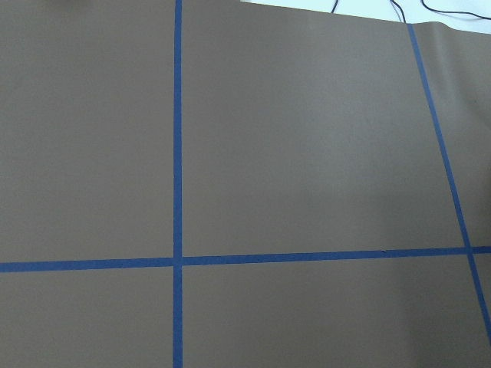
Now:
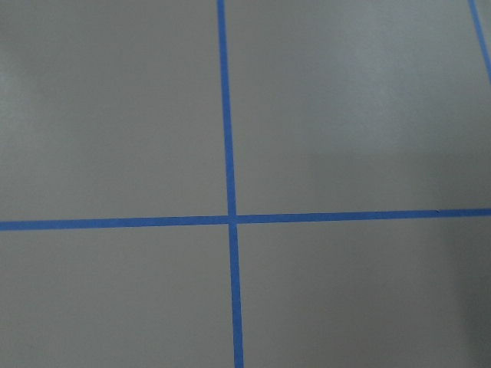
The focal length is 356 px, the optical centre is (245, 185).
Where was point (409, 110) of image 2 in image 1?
[356, 152]
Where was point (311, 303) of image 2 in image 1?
[256, 348]
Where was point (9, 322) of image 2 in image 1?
out of view
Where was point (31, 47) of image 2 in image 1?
out of view
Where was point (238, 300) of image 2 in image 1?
[181, 346]
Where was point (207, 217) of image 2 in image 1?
[152, 259]
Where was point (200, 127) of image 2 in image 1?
[149, 168]
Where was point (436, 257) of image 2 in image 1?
[384, 299]
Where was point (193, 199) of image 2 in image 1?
[138, 240]
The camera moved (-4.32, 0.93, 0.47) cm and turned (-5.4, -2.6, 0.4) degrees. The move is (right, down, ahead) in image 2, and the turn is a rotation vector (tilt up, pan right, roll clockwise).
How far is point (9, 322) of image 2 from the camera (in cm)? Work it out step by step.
In image 1: out of view, so can't triangulate
Estimated depth ≈ 36.1 cm
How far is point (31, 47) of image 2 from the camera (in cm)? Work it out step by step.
In image 1: out of view, so can't triangulate
Estimated depth ≈ 43.0 cm
